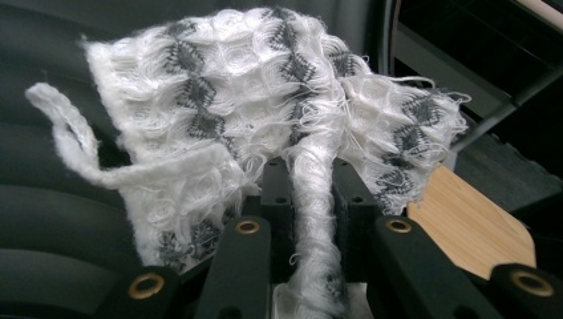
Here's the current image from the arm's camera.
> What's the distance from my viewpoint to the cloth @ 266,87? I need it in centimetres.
11.5 centimetres.
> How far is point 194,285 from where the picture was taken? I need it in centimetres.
6.4 centimetres.
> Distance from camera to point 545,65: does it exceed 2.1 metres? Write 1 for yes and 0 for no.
0
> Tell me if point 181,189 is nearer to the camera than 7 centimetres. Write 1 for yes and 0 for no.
0
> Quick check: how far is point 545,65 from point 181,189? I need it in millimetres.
1648 millimetres.
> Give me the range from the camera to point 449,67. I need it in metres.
1.406 metres.
